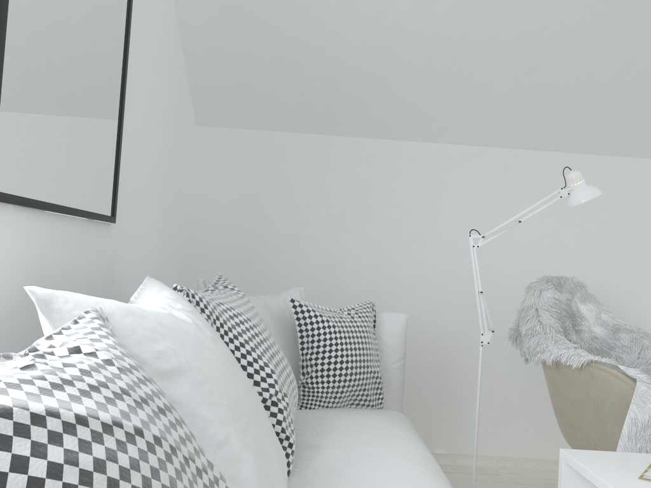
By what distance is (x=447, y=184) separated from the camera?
2985mm

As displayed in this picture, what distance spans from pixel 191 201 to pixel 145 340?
2.15 metres

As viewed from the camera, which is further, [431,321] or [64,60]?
[431,321]

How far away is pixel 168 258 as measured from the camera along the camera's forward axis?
2.55 m

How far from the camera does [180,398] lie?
87 cm

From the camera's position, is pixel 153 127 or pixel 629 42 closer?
pixel 153 127

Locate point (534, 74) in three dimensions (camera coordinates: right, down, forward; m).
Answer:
(0.96, -0.78, 2.59)

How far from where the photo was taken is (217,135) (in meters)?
2.95

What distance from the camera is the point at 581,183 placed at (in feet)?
7.01

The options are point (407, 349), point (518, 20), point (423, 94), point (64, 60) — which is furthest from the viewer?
point (407, 349)

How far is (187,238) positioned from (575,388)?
193 cm

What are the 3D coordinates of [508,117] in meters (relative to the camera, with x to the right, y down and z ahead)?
(0.91, -0.63, 2.82)

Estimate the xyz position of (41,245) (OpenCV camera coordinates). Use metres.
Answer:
(-0.67, 0.00, 1.33)

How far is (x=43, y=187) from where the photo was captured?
130cm

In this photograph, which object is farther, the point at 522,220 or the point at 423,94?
the point at 423,94

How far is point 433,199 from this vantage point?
298 cm

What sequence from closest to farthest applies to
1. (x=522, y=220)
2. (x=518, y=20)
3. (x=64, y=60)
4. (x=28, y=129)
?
(x=28, y=129) → (x=64, y=60) → (x=522, y=220) → (x=518, y=20)

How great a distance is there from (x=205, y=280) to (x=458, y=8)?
60.5 inches

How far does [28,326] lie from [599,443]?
71.7 inches

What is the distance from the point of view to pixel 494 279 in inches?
117

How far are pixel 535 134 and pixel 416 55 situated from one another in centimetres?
82

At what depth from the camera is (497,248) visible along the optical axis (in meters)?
2.99

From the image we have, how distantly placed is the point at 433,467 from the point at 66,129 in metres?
1.30
